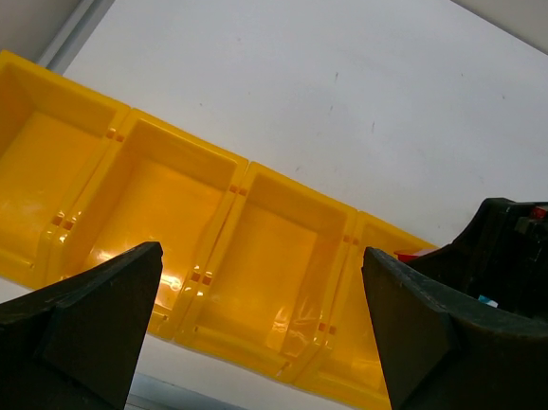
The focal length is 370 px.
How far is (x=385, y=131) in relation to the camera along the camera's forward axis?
514 mm

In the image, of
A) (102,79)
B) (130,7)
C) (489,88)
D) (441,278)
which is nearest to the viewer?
(441,278)

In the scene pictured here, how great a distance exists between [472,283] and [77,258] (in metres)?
0.322

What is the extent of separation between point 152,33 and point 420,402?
0.493 m

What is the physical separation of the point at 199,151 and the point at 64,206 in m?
0.125

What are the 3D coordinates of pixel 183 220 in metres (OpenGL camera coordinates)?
(-0.098, -0.017, -0.403)

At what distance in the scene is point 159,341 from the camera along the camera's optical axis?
1.198 feet

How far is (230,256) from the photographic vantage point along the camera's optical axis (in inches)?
15.96

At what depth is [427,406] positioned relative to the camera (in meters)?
0.086

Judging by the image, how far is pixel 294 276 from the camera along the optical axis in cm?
41.9

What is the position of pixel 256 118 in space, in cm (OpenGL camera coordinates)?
(-2.2, 10.7, -46.6)

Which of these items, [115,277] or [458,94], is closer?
[115,277]

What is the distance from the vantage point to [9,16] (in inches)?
15.58

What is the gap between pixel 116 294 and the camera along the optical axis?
10.9cm

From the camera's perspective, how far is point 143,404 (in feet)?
1.171

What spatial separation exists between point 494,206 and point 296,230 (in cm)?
23.6

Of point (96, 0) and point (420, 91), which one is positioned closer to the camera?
point (96, 0)

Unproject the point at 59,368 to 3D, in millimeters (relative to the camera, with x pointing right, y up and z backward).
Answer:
(-47, -36, -81)

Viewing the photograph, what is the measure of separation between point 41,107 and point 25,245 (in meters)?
0.143

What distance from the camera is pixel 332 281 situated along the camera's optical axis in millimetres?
347

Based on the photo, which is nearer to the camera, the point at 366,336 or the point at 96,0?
the point at 366,336

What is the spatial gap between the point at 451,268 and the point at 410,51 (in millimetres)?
426

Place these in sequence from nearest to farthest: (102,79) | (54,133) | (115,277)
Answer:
1. (115,277)
2. (54,133)
3. (102,79)
